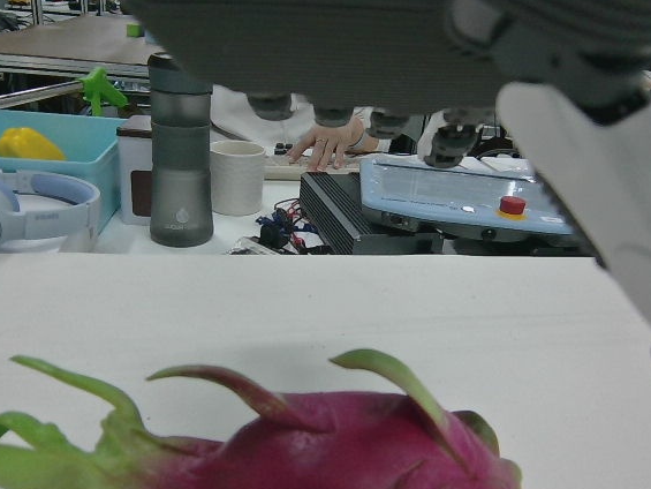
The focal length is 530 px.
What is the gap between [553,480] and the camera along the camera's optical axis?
0.30 metres

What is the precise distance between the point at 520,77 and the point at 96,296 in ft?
1.32

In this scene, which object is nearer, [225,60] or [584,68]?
[584,68]

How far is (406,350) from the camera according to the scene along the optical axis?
1.297 feet

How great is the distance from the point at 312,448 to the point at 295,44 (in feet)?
0.44

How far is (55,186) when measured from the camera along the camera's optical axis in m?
0.62

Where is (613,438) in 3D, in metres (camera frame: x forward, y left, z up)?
(0.331, -0.180, -0.122)

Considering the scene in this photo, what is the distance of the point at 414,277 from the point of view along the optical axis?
0.50 meters

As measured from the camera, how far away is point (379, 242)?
0.64 metres

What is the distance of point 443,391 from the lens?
35.6cm

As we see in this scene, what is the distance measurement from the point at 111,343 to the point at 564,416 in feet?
1.00

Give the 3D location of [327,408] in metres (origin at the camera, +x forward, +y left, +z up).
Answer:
(0.192, -0.001, -0.059)

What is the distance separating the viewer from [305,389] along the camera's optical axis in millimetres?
346

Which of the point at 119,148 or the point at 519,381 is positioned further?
the point at 119,148

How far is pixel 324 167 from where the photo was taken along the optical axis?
38.81 inches

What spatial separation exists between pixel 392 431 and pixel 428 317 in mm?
261

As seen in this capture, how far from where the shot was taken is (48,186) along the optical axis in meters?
0.62

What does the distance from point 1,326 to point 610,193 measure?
40.2cm

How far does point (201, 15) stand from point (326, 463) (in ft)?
0.46

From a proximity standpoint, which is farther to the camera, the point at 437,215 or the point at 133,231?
the point at 133,231

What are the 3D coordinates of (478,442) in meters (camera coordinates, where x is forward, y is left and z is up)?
(0.198, -0.057, -0.074)

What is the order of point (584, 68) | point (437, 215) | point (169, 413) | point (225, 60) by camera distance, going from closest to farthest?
point (584, 68), point (225, 60), point (169, 413), point (437, 215)

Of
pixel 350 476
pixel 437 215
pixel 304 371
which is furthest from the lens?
pixel 437 215
